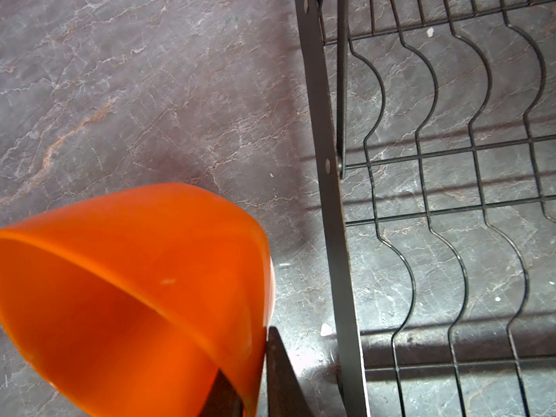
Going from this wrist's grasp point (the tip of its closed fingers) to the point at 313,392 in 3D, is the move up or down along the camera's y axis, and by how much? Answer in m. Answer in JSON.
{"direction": "down", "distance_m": 0.080}

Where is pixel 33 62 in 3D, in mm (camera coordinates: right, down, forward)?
(-239, -133, 205)

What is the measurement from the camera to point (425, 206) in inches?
7.60

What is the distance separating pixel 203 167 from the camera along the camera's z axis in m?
0.197

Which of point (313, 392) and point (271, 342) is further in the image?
point (313, 392)

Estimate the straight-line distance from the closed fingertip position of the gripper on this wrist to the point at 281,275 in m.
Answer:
0.097

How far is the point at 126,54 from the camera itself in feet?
0.675

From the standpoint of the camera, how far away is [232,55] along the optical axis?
205mm

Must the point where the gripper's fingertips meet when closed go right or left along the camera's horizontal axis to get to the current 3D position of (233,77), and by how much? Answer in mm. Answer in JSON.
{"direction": "left", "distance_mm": 29}

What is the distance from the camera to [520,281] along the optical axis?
0.189m

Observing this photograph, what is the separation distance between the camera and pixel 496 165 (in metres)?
0.196

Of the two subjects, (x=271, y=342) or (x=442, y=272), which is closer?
(x=271, y=342)

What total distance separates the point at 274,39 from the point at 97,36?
0.557ft

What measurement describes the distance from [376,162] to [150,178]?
0.624 ft

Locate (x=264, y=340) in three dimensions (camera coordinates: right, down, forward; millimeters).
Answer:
(-5, 44, 85)

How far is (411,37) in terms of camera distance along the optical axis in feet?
0.670

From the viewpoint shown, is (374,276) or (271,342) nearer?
(271,342)

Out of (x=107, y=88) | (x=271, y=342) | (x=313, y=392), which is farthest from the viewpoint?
(x=107, y=88)

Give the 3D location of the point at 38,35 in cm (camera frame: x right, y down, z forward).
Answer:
(-23.7, -16.0, 20.8)

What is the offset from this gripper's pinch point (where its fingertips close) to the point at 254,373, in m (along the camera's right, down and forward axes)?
(0.003, -0.003, -0.022)

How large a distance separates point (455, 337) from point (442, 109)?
16.2 centimetres

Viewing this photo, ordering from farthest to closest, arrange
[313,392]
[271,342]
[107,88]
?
[107,88] > [313,392] > [271,342]

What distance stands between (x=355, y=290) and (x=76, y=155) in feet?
0.872

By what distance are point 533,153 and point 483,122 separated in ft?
0.132

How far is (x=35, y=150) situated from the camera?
198mm

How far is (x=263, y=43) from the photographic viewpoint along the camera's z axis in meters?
0.206

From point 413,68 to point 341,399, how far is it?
9.78 inches
